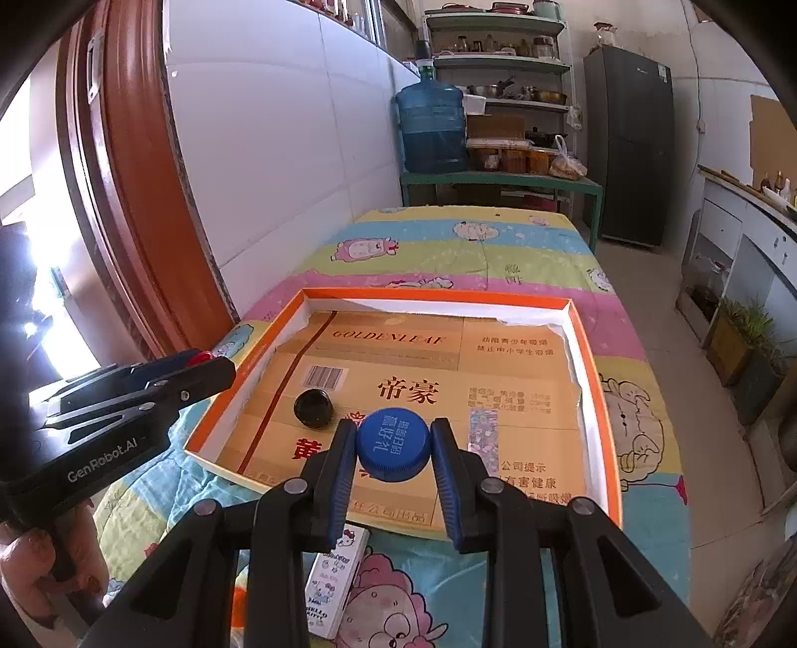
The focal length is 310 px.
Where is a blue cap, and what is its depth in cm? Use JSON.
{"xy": [394, 441], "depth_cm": 11.2}
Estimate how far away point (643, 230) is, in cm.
155.2
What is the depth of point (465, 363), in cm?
26.2
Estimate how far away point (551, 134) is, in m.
1.581
